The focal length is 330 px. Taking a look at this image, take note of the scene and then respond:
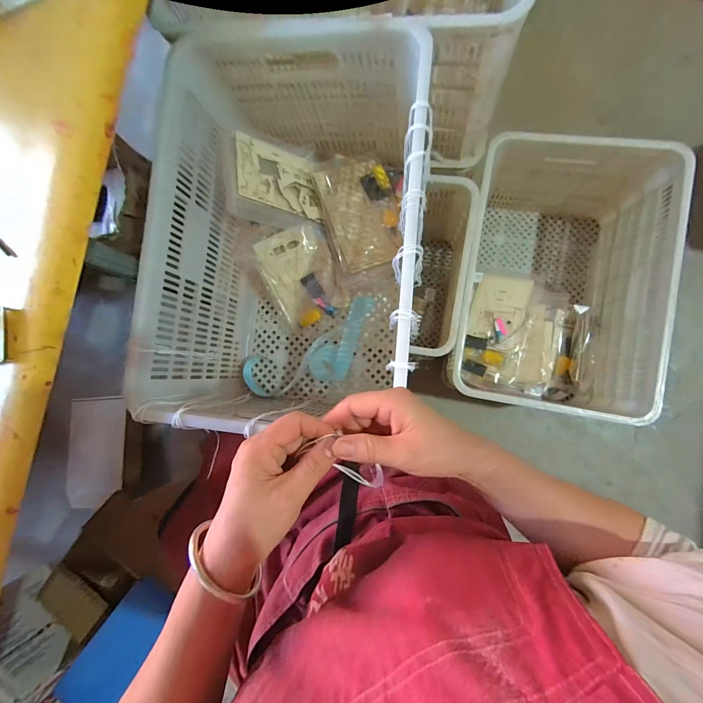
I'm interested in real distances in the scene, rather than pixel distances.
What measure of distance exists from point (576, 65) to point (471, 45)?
68.0 centimetres

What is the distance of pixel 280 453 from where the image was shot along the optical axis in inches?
11.20

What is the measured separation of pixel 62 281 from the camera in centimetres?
44.6

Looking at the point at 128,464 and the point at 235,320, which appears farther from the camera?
the point at 128,464

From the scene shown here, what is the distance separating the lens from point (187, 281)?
607 millimetres

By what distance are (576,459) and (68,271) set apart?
1.227 meters

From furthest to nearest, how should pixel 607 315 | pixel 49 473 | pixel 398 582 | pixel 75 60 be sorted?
1. pixel 49 473
2. pixel 607 315
3. pixel 75 60
4. pixel 398 582

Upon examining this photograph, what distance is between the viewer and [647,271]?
742mm

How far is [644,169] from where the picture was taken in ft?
2.539

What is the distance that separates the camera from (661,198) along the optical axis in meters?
0.742

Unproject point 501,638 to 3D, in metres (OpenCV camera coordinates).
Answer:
(0.085, 0.161, 0.184)

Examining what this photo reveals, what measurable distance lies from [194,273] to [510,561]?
0.634 metres

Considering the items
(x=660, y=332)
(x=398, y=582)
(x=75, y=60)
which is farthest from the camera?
(x=660, y=332)

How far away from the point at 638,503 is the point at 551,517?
85.1 cm

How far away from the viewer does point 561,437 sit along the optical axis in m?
0.962

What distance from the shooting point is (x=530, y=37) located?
36.38 inches

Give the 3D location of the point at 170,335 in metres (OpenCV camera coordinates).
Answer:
(-0.303, -0.028, 0.569)

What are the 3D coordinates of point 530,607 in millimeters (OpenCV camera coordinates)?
(109, 154, 197)

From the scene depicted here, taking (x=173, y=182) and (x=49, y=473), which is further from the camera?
(x=49, y=473)

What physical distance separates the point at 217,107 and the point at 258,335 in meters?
0.457

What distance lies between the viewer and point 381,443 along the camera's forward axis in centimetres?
28.1

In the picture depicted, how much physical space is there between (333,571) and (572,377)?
0.787 m

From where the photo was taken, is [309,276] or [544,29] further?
[544,29]
